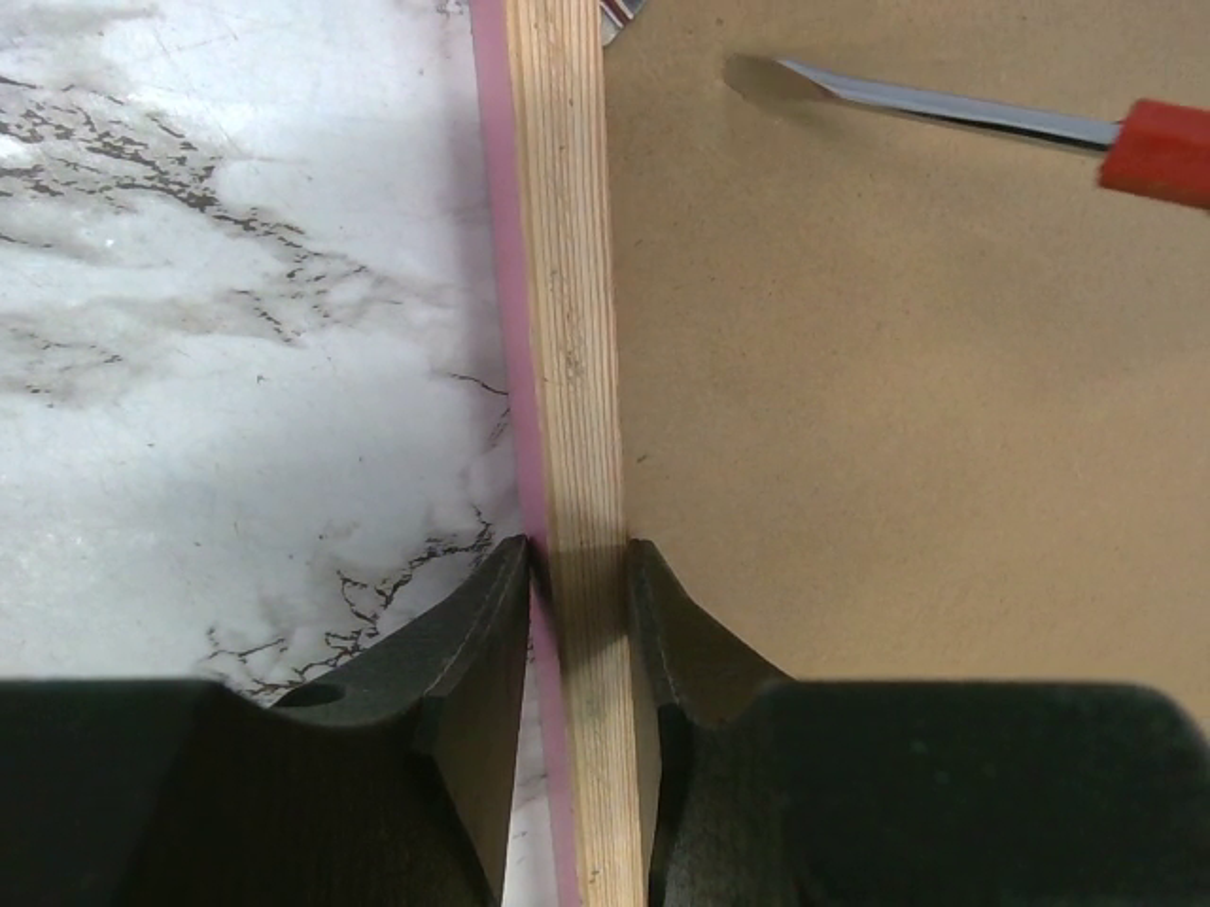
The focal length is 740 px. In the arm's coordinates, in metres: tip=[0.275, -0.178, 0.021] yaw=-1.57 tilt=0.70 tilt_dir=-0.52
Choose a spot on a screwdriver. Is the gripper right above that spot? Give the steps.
Screwdriver: at (1154, 152)
Going straight down, the gripper lands at: (577, 556)
Offset right in the picture ≈ 0.059 m
Offset up in the picture ≈ 0.071 m
Picture right, in the arm's axes = (cos(yaw), sin(yaw)) = (cos(-1.57), sin(-1.57)) = (0.001, -1.000)
Picture up, in the arm's axes = (-sin(yaw), cos(yaw)) = (1.000, 0.001)
Move = offset right × picture right + offset up × picture up = 0.059 × (0.001, -1.000) + 0.071 × (1.000, 0.001) = (0.071, -0.059) m
Target = tip + move = (0.275, -0.178) + (0.071, -0.059) = (0.346, -0.237) m
Distance to move = √(0.071² + (-0.059)²) = 0.092 m
Lined up (within 0.02 m)? 0.092 ≥ 0.02, so no
